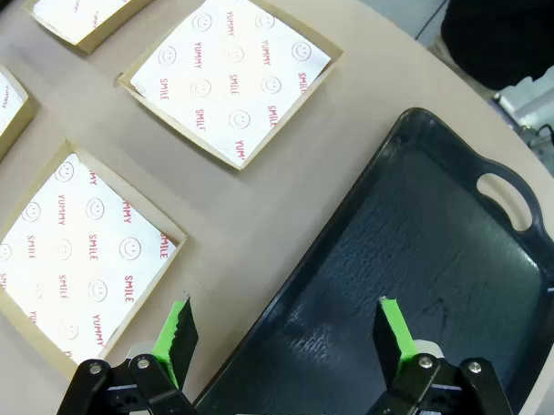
Which of the surface at 10,229 and the surface at 497,289 is the camera farther from? surface at 497,289
Which is further into the scene, the surface at 50,370 or the surface at 433,158? surface at 433,158
Depth of the surface at 401,207 from the viewer? Give it in m. Leave out the unit. 0.267
